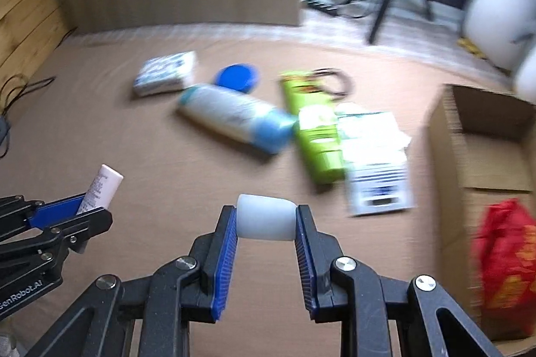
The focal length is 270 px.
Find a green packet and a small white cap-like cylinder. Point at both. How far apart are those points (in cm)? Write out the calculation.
Green packet: pixel (312, 130), depth ≈ 26.5 cm
Small white cap-like cylinder: pixel (264, 218), depth ≈ 11.6 cm
Difference across the image ≈ 6.8 cm
Depth difference = 26.5 − 11.6 = 14.9 cm
Straight-line distance = √(difference across the image² + depth difference²) = √(6.8² + 14.9²) = 16.4 cm
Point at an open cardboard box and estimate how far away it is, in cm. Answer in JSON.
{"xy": [491, 173], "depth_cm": 21.9}
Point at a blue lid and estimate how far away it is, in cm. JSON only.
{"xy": [238, 78], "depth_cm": 32.3}
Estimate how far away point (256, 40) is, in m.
0.385
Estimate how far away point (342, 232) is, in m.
0.221
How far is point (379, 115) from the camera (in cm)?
28.0
